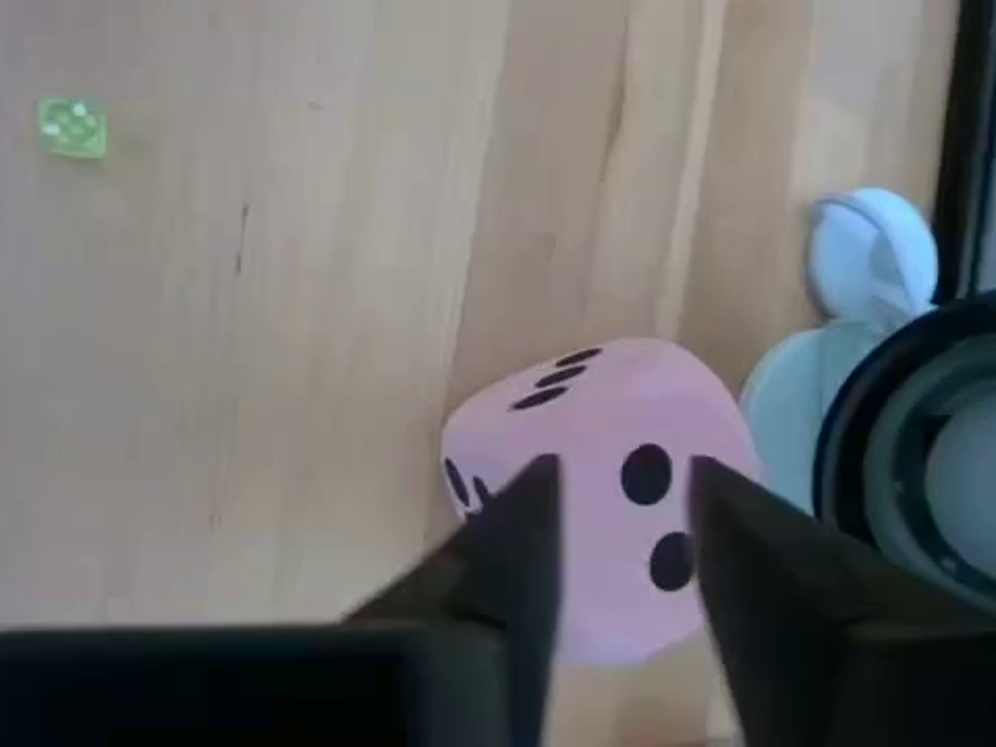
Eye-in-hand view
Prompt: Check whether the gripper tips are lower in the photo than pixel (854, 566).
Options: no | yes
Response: no

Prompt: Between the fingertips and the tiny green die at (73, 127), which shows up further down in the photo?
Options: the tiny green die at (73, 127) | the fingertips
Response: the fingertips

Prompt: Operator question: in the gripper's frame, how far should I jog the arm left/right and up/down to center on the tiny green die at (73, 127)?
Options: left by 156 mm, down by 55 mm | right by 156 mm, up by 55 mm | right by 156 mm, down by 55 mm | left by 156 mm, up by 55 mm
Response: left by 156 mm, up by 55 mm

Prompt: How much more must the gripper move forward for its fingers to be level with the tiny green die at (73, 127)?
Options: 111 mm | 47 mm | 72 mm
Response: 111 mm

